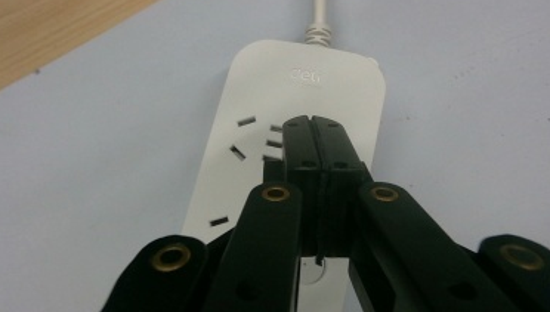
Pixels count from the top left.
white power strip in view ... Y.
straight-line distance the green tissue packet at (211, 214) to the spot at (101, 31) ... Not in the image.
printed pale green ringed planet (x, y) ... No printed pale green ringed planet visible.
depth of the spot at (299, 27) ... 17.9 centimeters.
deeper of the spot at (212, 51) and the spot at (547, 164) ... The spot at (212, 51).
